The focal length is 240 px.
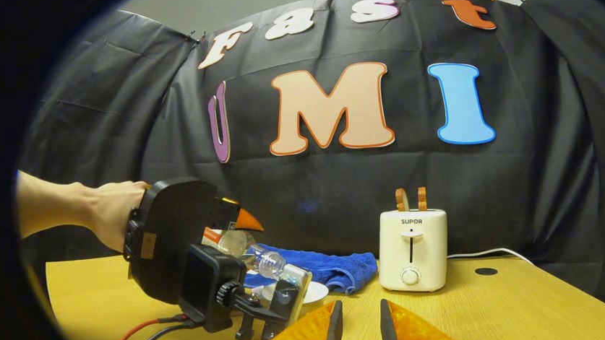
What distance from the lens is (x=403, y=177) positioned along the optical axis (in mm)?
572

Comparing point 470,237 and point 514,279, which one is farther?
point 470,237

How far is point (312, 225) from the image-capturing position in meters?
0.684

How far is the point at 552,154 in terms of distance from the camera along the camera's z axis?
1.185 feet

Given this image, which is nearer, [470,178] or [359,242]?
[470,178]

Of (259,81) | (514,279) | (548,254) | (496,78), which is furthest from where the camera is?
(259,81)

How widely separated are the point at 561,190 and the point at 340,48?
0.887 metres

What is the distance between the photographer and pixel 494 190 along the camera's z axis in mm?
448

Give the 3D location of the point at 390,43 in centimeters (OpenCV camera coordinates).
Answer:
(25.3, -50.1, 63.7)

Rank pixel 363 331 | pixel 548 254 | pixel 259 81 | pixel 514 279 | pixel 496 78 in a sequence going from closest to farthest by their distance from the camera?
pixel 363 331 → pixel 514 279 → pixel 548 254 → pixel 496 78 → pixel 259 81

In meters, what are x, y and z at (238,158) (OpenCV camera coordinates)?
(-0.231, -0.052, 0.816)

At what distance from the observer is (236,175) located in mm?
822

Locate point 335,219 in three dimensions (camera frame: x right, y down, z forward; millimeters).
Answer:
(92, 164, 650)

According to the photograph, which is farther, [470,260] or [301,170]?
[301,170]

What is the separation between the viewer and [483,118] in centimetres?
48.1

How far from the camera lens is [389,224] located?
0.379 m

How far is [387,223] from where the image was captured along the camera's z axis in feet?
1.257

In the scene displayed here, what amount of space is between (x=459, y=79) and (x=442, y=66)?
7.3 centimetres

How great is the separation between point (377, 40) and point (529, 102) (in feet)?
1.796

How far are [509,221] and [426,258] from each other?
35.2 cm

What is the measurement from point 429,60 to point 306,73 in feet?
1.314

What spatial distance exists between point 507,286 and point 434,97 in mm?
583

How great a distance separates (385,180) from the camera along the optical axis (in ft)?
1.944
